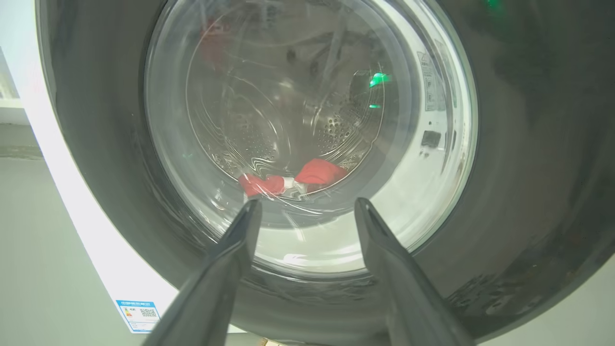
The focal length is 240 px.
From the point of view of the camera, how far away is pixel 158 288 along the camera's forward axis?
396mm

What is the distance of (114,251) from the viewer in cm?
34.2

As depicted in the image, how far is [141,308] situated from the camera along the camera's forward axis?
1.391ft
